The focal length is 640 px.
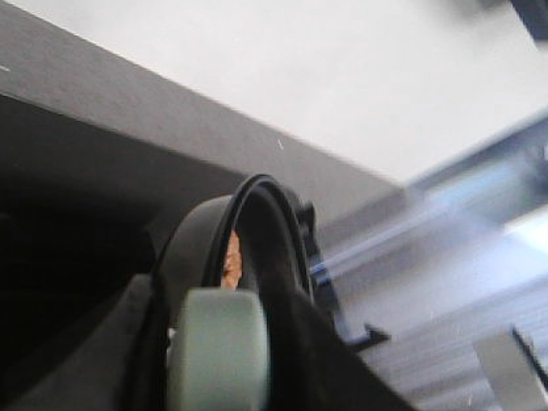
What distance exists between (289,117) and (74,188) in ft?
1.354

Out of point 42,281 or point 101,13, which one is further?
point 101,13

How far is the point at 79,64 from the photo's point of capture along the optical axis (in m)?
0.545

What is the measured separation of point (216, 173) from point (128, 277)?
0.701 ft

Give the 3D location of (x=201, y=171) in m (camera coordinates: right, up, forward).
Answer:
(-0.071, 0.033, 0.627)

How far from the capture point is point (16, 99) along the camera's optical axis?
17.95 inches

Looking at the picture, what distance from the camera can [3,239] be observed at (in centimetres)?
38.1

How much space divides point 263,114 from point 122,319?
707 millimetres

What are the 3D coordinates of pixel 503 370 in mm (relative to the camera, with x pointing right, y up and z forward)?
(117, -84, 346)

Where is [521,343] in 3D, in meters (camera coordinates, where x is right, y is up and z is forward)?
(0.128, -0.071, 0.353)

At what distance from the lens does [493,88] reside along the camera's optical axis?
3.062 ft

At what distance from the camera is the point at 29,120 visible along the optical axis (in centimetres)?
45.7

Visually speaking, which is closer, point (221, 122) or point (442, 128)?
point (221, 122)

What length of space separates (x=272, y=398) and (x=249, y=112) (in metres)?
0.700

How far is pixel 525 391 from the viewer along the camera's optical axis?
34.1 cm

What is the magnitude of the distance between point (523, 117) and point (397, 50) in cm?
40.7

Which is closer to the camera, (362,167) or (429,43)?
(429,43)

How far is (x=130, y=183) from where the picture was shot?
20.60 inches

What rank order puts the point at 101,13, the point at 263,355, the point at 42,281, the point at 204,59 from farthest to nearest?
the point at 204,59 > the point at 101,13 > the point at 42,281 > the point at 263,355

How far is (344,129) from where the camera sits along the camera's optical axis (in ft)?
2.977

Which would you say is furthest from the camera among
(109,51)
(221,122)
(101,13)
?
(221,122)

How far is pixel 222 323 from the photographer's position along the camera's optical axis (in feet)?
0.323

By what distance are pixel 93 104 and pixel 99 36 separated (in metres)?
0.076
